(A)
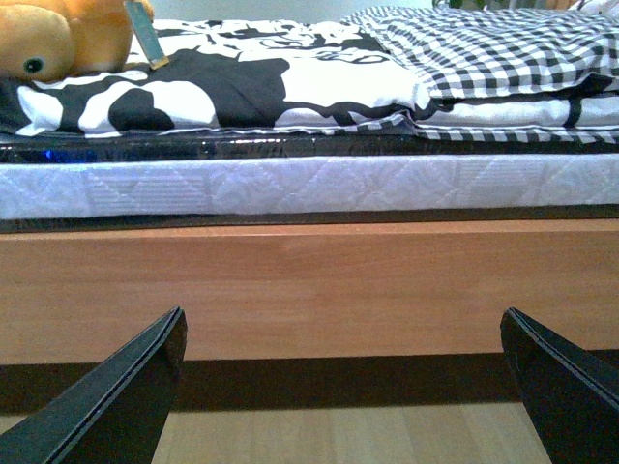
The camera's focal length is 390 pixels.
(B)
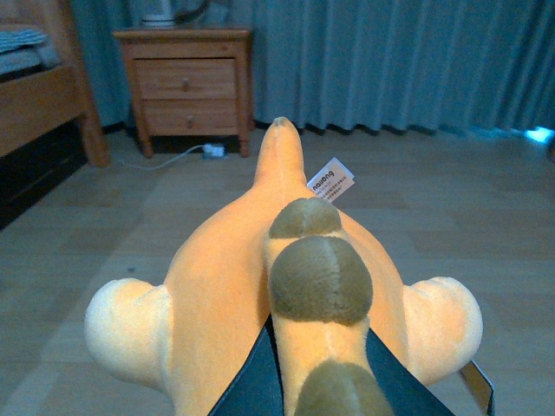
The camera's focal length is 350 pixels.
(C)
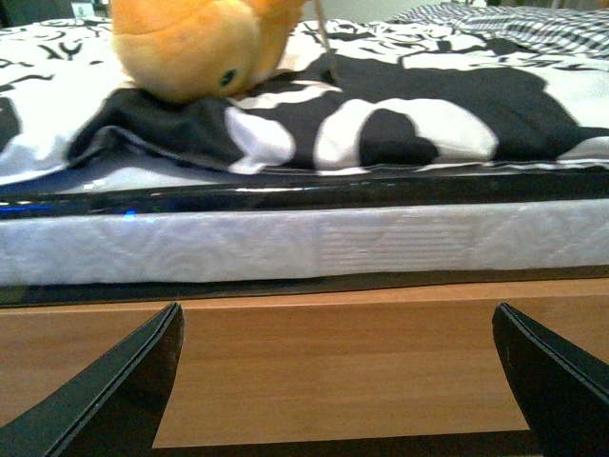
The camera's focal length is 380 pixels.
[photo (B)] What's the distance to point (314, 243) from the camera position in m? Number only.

0.072

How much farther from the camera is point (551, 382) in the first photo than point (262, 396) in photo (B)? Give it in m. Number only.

0.020

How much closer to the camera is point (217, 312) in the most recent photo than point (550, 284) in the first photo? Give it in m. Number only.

0.132

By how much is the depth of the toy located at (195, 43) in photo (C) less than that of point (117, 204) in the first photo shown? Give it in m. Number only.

0.107

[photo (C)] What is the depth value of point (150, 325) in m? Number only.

0.087

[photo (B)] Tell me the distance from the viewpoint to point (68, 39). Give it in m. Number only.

1.185

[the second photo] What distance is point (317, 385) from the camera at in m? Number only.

0.060

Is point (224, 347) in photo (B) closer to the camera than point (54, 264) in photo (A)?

Yes.

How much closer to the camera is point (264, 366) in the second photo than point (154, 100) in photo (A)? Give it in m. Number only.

0.287

